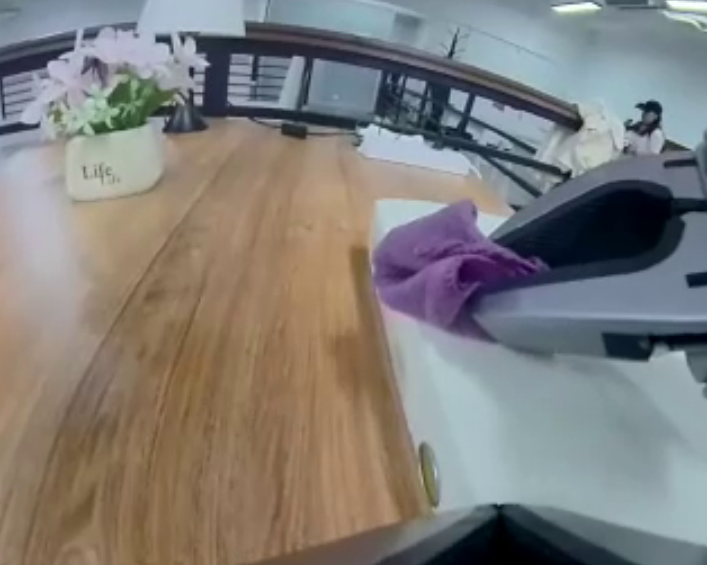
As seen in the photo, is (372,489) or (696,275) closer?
(696,275)

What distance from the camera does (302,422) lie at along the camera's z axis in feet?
0.623

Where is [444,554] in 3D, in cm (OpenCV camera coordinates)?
(1.6, 6.4, 6.4)

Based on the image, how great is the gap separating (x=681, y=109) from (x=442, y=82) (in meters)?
4.518

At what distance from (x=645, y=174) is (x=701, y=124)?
16.550 feet

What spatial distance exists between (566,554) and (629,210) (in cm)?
13.9

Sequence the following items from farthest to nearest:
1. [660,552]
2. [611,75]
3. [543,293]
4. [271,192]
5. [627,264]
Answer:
[611,75]
[271,192]
[543,293]
[627,264]
[660,552]

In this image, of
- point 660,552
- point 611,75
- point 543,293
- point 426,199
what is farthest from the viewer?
point 611,75

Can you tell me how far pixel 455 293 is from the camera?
0.431 ft

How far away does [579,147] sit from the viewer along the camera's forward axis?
0.971 m

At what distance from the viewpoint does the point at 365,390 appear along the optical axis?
0.211m

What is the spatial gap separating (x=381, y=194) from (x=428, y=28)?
549.6cm

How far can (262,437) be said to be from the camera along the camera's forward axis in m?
0.181

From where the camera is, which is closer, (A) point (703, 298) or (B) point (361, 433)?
(A) point (703, 298)

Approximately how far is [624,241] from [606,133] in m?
1.188

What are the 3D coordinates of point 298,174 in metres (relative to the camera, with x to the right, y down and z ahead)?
(-0.087, -0.163, 0.546)

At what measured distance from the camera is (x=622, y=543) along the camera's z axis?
47mm

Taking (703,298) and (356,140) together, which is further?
(356,140)

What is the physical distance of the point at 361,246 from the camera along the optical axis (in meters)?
0.370

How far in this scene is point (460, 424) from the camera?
0.128 metres

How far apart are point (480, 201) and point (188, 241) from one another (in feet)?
1.457

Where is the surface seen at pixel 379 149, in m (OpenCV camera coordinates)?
(0.042, -0.271, 0.705)

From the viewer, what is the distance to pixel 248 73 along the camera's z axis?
15.776ft
